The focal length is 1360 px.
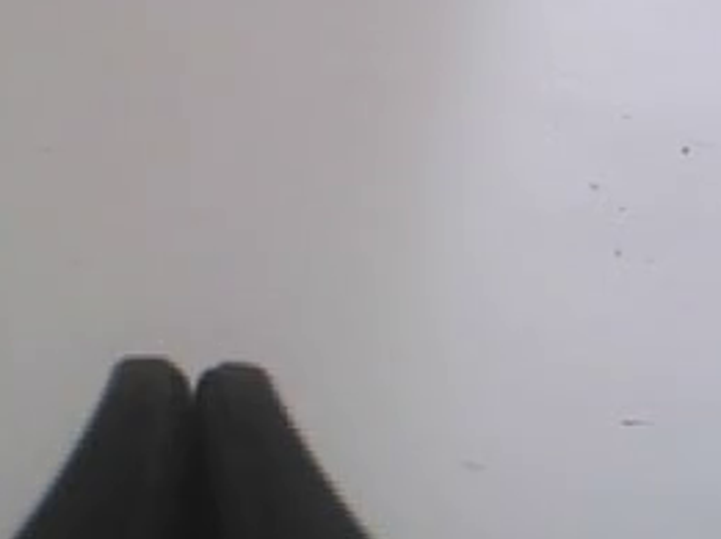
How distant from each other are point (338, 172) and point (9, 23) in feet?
0.412

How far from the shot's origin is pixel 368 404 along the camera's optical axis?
1.093ft

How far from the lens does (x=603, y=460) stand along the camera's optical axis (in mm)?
331

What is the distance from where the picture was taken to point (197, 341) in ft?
1.116

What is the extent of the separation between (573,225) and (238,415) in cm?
29.3

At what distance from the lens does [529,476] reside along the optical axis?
1.065 feet

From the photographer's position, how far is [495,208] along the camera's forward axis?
1.288 feet

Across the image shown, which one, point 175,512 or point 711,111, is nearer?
point 175,512

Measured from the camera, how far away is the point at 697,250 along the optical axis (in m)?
0.390

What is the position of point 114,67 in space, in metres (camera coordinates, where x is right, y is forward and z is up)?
(-0.077, 0.421, 0.063)

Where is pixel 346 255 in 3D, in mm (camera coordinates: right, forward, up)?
(-4, 371, 4)

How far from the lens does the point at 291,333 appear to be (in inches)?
13.66

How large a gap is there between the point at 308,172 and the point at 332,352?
69 mm

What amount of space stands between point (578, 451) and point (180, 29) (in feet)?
0.637

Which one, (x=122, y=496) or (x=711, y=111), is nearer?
(x=122, y=496)

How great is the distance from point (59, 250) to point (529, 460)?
0.130 meters

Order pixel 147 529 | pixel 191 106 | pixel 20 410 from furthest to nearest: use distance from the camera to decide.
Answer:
1. pixel 191 106
2. pixel 20 410
3. pixel 147 529

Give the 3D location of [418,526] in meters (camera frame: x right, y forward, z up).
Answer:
(0.012, 0.310, -0.055)

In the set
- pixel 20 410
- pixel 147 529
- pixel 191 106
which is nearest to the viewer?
pixel 147 529

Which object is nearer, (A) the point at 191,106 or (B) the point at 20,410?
(B) the point at 20,410

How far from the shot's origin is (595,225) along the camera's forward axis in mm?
393

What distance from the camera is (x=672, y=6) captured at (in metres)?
0.484

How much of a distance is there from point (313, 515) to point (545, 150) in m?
0.331
